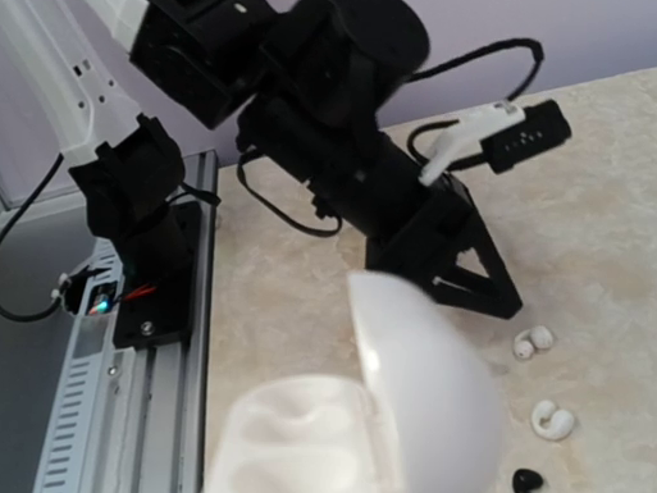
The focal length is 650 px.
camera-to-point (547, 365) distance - 44.2 cm
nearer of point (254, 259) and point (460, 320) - point (460, 320)
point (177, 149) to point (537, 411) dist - 35.4 cm
